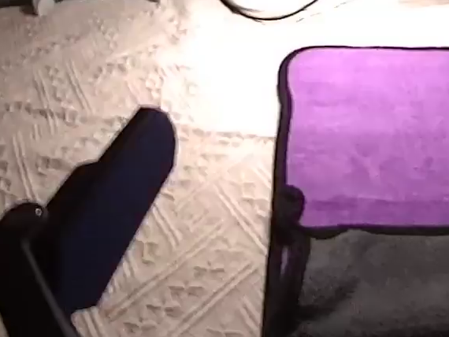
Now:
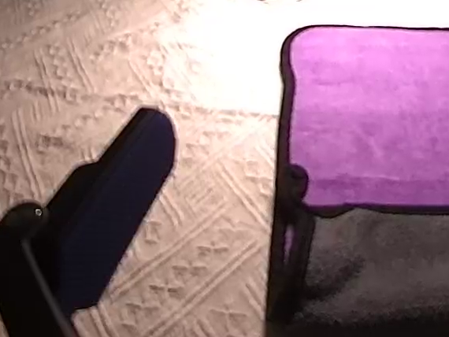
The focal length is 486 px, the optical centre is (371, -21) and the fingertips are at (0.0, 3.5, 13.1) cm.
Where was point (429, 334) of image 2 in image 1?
out of view
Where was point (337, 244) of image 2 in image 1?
[331, 265]
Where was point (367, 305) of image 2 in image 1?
[360, 325]
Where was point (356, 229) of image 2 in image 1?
[350, 250]
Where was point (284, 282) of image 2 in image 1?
[279, 301]
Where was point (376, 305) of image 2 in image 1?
[370, 324]
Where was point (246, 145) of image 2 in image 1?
[242, 166]
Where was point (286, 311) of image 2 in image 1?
[281, 330]
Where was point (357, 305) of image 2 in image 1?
[350, 325]
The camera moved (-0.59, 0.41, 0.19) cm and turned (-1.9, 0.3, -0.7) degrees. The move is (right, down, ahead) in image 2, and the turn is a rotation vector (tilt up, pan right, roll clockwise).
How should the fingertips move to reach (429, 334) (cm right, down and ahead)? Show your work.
Match in image 1: out of view, so can't triangulate
Depth by eye ≈ 18.8 cm
Right of the camera ≈ 2.8 cm
Down from the camera ≈ 17.2 cm
Offset = (right, down, depth) − fingertips = (2.8, 17.2, 18.8) − (0.0, 3.5, 13.1) = (2.8, 13.7, 5.7) cm
Would the fingertips close on that exact spot? no
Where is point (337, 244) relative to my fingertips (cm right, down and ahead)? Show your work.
Match in image 1: (331, 265)
Lens distortion: too large to triangulate
Depth by eye ≈ 21.9 cm
Right of the camera ≈ -1.8 cm
Down from the camera ≈ 13.4 cm
Offset = (right, down, depth) − fingertips = (-1.8, 13.4, 21.9) − (0.0, 3.5, 13.1) = (-1.8, 9.9, 8.8) cm
Would the fingertips close on that exact spot? no
